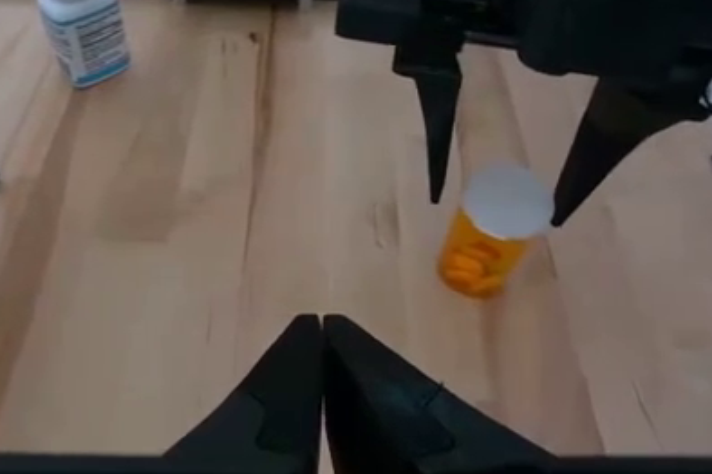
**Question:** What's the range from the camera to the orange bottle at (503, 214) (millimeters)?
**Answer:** That's 283 millimeters.

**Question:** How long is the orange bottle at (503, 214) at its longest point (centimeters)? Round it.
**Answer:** Around 7 centimeters long.

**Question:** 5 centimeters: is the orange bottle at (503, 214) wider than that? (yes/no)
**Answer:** No.

